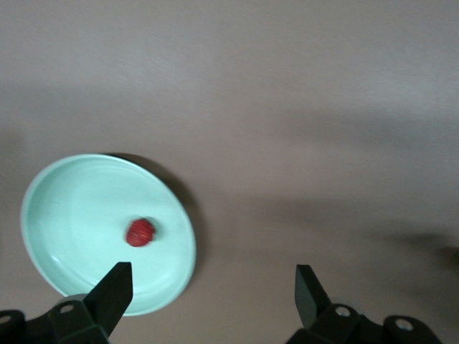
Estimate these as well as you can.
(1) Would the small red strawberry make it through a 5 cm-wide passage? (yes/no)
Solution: Yes.
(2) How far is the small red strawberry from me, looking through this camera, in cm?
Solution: 29.9 cm.
